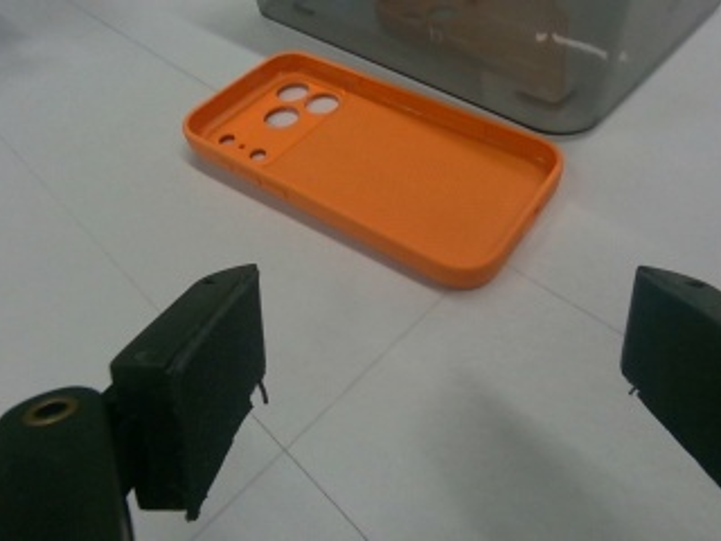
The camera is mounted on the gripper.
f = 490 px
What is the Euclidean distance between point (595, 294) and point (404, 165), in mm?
My estimate is 91 millimetres.

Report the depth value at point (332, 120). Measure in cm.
I'd say 22.7 centimetres.

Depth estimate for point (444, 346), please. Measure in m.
Estimated at 0.152 metres.

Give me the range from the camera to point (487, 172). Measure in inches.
The depth is 7.6 inches.

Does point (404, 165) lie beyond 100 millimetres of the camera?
Yep

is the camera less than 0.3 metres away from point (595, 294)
Yep

